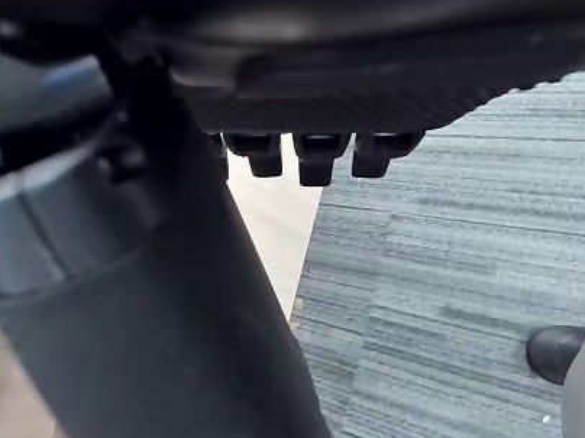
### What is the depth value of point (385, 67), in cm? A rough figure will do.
Maybe 6 cm.

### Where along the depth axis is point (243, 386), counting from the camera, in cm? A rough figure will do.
Roughly 6 cm from the viewpoint.

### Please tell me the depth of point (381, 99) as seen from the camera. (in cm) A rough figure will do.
Depth: 7 cm.

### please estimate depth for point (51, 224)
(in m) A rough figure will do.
Around 0.05 m.

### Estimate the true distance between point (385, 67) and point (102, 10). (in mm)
It's about 35 mm.

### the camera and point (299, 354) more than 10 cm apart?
no

